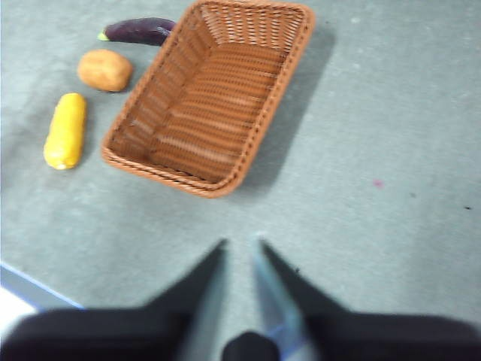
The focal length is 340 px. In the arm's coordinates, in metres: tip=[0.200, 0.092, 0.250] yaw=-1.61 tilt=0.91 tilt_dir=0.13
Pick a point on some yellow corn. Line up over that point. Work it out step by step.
Yellow corn: pixel (65, 129)
Going straight down, the gripper lands at: (294, 324)
Offset right in the image ≈ -0.300 m
Offset up in the image ≈ 0.252 m
Image right, in the arm's axes = (cos(yaw), sin(yaw)) = (cos(-1.61), sin(-1.61)) = (-0.039, -0.999)
Image up, in the arm's axes = (-sin(yaw), cos(yaw)) = (0.999, -0.039)
Move = offset right × image right + offset up × image up = -0.300 × (-0.039, -0.999) + 0.252 × (0.999, -0.039) = (0.263, 0.290) m
Goal = tip + move = (0.200, 0.092) + (0.263, 0.290) = (0.463, 0.382) m
Length of the move = √(0.263² + 0.290²) = 0.391 m
Lined up before moving (within 0.02 m)? 0.391 ≥ 0.02, so no
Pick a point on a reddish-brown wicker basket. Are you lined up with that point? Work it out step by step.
Reddish-brown wicker basket: pixel (211, 97)
Going straight down, the gripper lands at: (294, 324)
Offset right in the image ≈ -0.096 m
Offset up in the image ≈ 0.294 m
Image right, in the arm's axes = (cos(yaw), sin(yaw)) = (cos(-1.61), sin(-1.61)) = (-0.039, -0.999)
Image up, in the arm's axes = (-sin(yaw), cos(yaw)) = (0.999, -0.039)
Move = offset right × image right + offset up × image up = -0.096 × (-0.039, -0.999) + 0.294 × (0.999, -0.039) = (0.297, 0.084) m
Goal = tip + move = (0.200, 0.092) + (0.297, 0.084) = (0.497, 0.176) m
Length of the move = √(0.297² + 0.084²) = 0.309 m
Lined up (within 0.02 m)? 0.309 ≥ 0.02, so no
